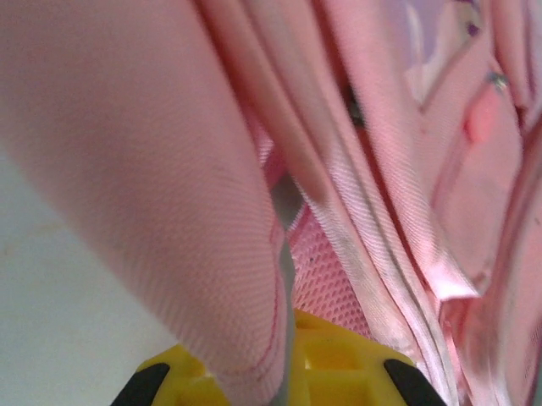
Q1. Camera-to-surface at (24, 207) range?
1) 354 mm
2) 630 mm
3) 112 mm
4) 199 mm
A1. 3

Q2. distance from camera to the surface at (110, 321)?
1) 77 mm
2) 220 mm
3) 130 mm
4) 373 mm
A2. 3

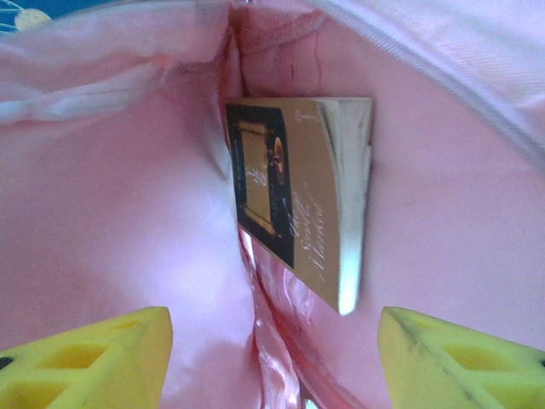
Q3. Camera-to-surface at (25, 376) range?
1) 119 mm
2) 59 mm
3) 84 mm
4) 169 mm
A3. 2

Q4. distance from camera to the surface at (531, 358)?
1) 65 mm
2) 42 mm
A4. 1

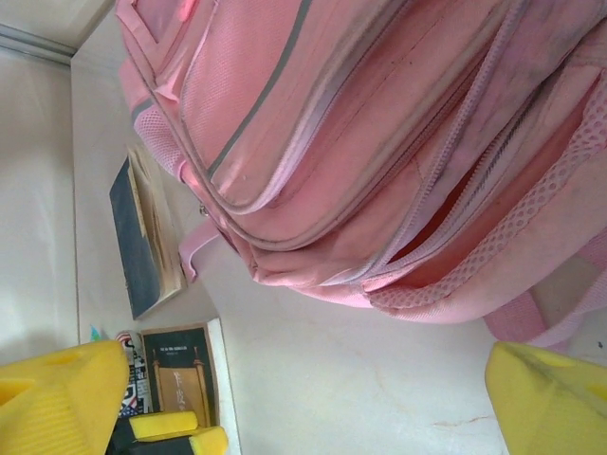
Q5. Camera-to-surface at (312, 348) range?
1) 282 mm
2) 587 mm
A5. 1

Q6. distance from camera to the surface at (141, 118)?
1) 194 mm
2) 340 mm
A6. 2

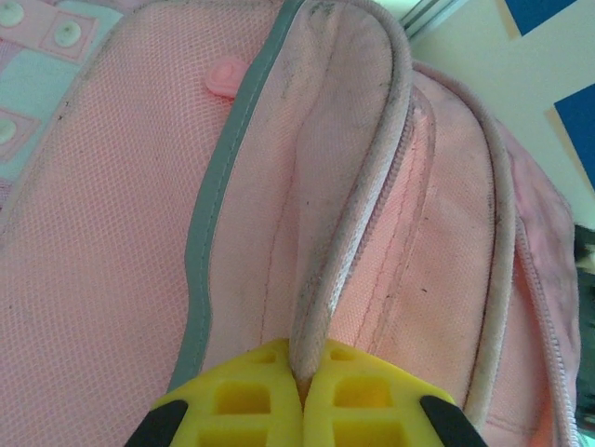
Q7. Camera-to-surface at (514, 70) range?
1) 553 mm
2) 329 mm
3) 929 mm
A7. 1

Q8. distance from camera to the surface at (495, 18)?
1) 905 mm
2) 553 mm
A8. 2

